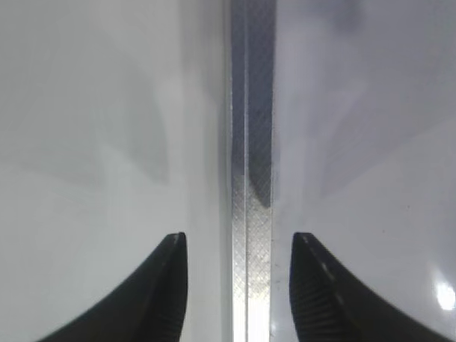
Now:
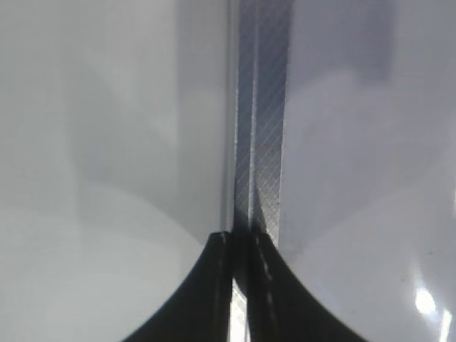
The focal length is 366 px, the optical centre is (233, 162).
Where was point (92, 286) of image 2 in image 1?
[132, 218]
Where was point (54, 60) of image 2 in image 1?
[104, 28]
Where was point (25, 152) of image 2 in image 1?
[81, 103]
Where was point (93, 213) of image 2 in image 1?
[133, 156]
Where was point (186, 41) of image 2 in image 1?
[208, 11]
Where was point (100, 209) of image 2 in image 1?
[139, 153]
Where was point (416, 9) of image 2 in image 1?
out of view
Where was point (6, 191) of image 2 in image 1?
[65, 136]
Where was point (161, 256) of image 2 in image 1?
[188, 195]
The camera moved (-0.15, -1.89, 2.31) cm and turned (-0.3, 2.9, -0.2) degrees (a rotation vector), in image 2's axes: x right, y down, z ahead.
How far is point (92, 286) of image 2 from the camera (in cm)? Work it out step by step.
Match in image 1: (132, 218)
Lens distortion: small
Corrected for the turn = (132, 218) rotated by (0.3, -2.9, 0.2) degrees = (112, 217)
Shift in y = 217 - 286 = -69 px
Pixels from centre = 217 - 162 = 55 px
Depth = (focal length × move down - pixels from centre × move ahead) / shift = (366 × (-1.89) - 55 × 2.31) / (-69) = (-691.74 - 127.05) / (-69) = -818.79 / (-69) = 11.9 cm
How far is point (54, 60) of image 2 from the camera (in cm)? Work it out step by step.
Match in image 1: (104, 28)
Lens distortion: small
Corrected for the turn = (104, 28) rotated by (0.3, -2.9, 0.2) degrees = (83, 23)
Shift in y = 23 - 60 = -37 px
Pixels from centre = 23 - 162 = -139 px
Depth = (focal length × move down - pixels from centre × move ahead) / shift = (366 × (-1.89) - (-139) × 2.31) / (-37) = (-691.74 - (-321.09)) / (-37) = -370.65 / (-37) = 10.0 cm
